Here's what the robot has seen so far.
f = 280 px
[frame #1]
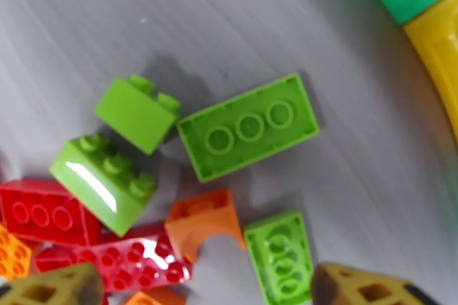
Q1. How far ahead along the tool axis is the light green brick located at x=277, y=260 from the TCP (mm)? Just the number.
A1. 39

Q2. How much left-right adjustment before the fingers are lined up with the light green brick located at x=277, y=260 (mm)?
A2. 36 right

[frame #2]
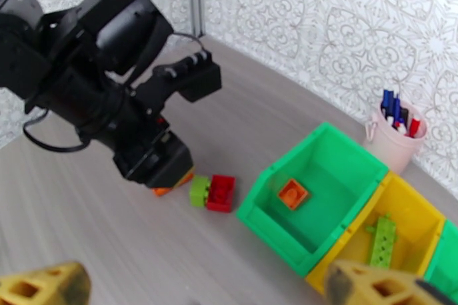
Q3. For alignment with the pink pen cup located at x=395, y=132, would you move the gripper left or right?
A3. right

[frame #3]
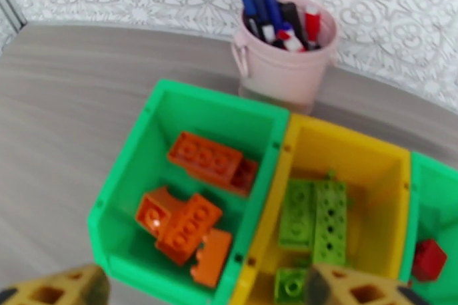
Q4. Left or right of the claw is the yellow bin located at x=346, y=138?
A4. right

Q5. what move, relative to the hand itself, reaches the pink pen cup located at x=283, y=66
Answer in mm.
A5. 59 right, 41 up, 167 forward

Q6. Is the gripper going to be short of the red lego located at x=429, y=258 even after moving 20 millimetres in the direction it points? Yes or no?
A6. yes

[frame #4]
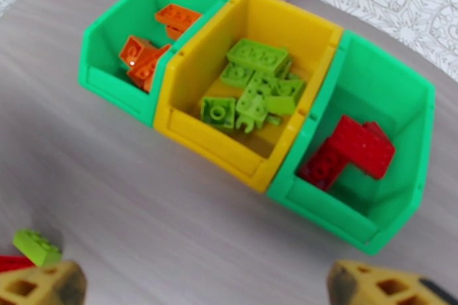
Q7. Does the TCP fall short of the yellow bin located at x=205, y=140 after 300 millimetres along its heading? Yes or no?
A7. no

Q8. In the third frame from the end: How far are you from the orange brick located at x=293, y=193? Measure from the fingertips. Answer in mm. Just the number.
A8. 305

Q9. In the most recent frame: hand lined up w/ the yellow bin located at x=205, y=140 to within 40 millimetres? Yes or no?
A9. yes

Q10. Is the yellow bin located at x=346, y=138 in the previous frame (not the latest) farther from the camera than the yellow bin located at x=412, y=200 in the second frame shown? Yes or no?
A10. no

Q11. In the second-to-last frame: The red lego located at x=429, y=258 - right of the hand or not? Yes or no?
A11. yes

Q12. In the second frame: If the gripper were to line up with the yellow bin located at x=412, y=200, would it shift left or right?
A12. right

